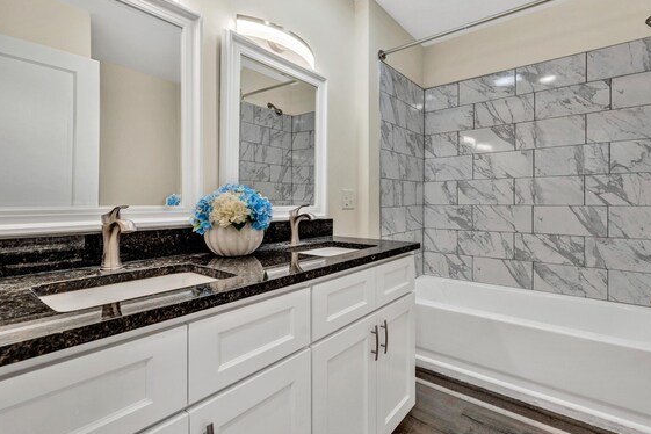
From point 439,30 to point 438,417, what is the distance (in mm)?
2727

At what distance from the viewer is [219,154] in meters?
1.46

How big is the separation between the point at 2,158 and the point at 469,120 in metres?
2.82

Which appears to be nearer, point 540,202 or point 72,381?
point 72,381

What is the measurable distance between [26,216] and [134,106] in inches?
19.0

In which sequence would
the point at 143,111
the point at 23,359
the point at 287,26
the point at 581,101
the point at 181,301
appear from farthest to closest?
the point at 581,101 → the point at 287,26 → the point at 143,111 → the point at 181,301 → the point at 23,359

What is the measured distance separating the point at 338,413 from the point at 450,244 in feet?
6.69

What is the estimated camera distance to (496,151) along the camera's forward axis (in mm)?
2635

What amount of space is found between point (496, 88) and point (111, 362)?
2.92m

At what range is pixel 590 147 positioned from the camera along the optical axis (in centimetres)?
228

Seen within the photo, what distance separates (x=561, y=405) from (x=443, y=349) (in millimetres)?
621

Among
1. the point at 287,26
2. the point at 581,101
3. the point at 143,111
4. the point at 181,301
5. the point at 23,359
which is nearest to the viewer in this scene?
the point at 23,359

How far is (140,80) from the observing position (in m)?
1.23

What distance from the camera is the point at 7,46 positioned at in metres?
0.94

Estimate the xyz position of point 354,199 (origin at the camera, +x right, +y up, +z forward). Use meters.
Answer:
(0.20, 0.12, 2.27)

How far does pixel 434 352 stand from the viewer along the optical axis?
85.4 inches

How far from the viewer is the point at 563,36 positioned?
7.68ft

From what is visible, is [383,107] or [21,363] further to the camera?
[383,107]

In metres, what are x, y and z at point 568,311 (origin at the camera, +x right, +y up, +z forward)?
(1.65, -0.64, 2.30)

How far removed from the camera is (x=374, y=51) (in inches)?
90.4

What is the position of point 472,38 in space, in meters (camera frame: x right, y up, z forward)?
(1.20, 1.46, 2.72)

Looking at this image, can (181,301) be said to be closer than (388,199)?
Yes

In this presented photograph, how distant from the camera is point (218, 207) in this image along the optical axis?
1.27 metres
